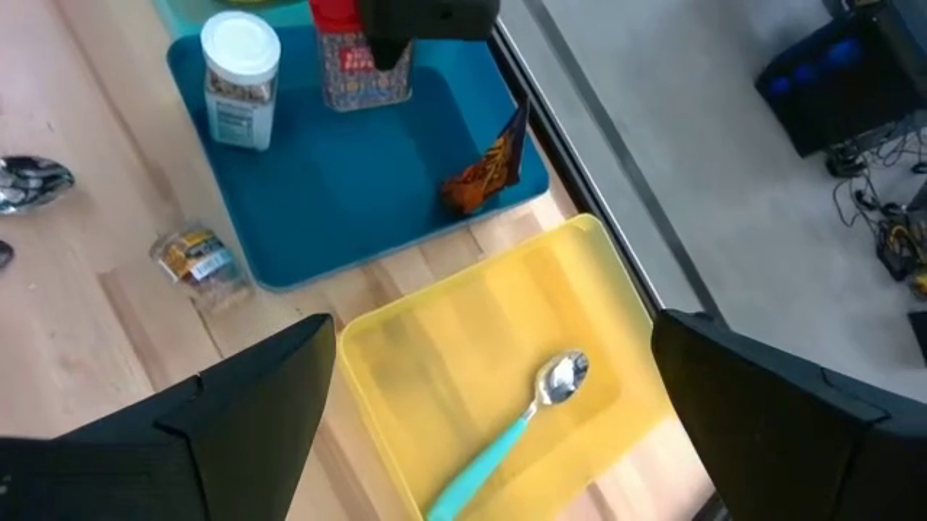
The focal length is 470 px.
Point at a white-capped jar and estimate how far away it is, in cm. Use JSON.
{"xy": [238, 80], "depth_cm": 28.9}
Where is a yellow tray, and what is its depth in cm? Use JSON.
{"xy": [433, 333], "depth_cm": 40.1}
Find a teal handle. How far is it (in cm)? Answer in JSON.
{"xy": [516, 426], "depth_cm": 39.7}
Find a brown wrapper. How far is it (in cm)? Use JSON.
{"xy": [485, 172], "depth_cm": 36.4}
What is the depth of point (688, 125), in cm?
200.9
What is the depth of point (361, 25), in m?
0.28
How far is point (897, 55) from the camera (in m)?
1.78
